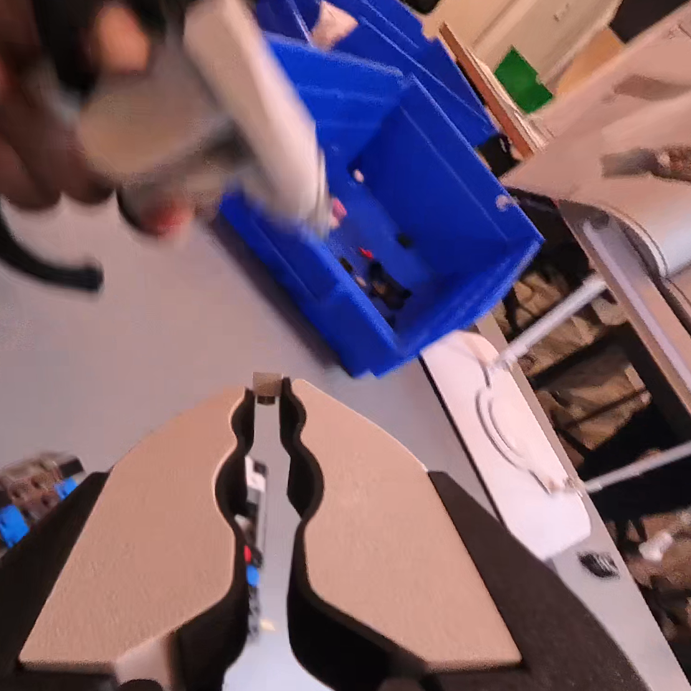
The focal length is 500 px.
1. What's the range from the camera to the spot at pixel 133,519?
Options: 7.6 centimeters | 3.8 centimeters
7.6 centimeters
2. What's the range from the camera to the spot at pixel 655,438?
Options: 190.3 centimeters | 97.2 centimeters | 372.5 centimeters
190.3 centimeters
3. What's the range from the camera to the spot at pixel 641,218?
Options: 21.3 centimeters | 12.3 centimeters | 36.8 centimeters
36.8 centimeters
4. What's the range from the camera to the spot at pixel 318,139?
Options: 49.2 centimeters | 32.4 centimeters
49.2 centimeters
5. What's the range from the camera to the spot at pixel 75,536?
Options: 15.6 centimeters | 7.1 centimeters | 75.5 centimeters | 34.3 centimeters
7.1 centimeters
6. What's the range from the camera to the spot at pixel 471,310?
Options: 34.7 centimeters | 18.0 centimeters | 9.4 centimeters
34.7 centimeters
